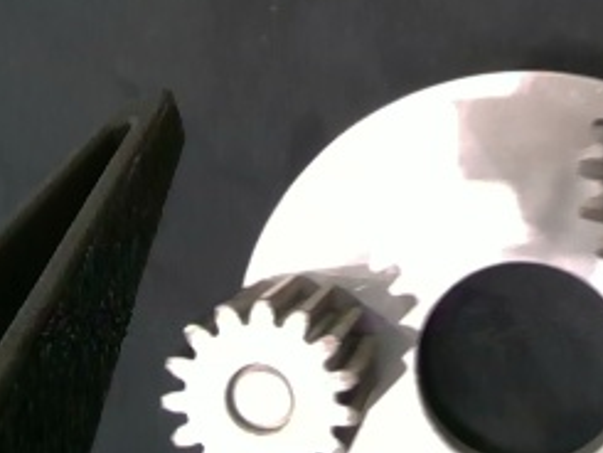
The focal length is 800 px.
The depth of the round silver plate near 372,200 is 18.9 cm.
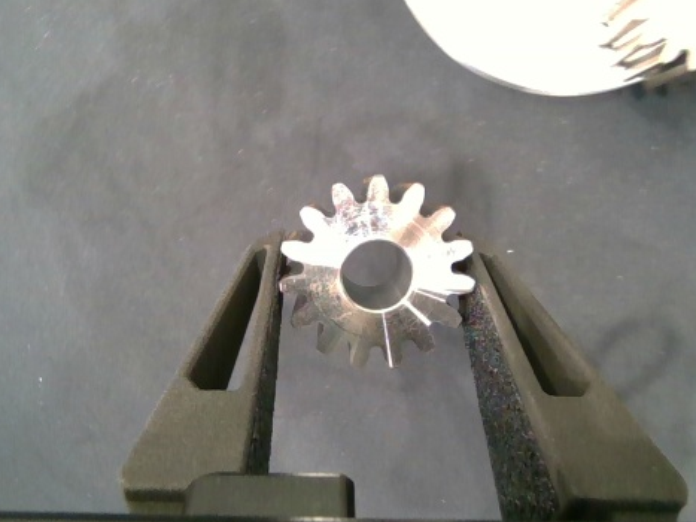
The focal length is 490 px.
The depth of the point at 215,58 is 19.1 cm.
